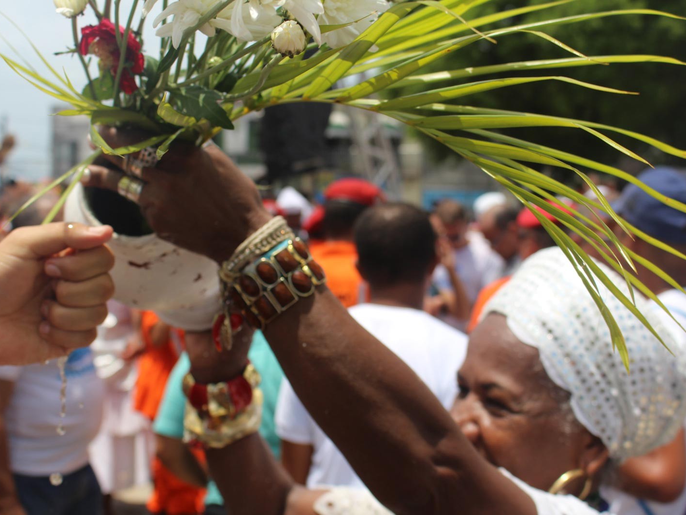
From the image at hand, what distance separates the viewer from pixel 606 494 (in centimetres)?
216

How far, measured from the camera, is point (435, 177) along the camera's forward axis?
122ft

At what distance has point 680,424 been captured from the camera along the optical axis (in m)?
1.86

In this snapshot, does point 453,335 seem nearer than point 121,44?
No

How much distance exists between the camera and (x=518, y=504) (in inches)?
53.7

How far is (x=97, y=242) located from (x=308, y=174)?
6.43m

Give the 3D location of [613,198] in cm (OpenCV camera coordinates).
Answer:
(208, -45, 508)

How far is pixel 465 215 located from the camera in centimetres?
697

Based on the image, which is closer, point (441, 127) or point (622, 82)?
point (441, 127)

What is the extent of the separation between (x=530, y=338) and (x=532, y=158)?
2.67ft

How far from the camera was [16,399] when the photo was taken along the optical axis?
3.29 m

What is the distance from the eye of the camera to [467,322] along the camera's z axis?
5832mm

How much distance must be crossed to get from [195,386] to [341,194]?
312cm

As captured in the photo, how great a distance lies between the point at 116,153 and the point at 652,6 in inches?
939

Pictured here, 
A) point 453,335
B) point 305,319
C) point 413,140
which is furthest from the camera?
point 413,140

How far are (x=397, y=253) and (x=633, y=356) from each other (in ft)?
5.34

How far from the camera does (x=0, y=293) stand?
134 cm

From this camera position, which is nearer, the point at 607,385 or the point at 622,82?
the point at 607,385

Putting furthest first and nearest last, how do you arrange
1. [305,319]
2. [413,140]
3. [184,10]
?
1. [413,140]
2. [305,319]
3. [184,10]

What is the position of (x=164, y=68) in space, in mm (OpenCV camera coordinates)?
(-294, -309, 1072)

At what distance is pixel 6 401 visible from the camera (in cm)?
319

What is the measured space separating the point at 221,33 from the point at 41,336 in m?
0.75

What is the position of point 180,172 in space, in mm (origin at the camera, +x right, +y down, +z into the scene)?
(-295, -154, 1187)
